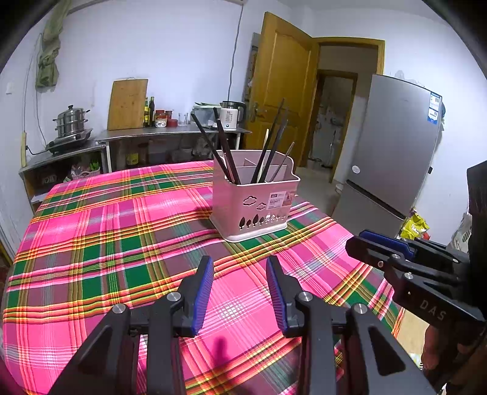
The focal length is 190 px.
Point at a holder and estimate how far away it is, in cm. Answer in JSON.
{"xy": [247, 210], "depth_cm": 31.3}
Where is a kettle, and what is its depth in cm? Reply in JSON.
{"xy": [232, 115], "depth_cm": 129.5}
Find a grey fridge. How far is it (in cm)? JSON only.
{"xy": [394, 150], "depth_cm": 75.1}
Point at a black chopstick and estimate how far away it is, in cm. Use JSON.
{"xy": [264, 151], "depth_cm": 31.8}
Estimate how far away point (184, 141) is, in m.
1.54
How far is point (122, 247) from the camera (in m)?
0.27
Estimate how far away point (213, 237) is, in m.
0.33
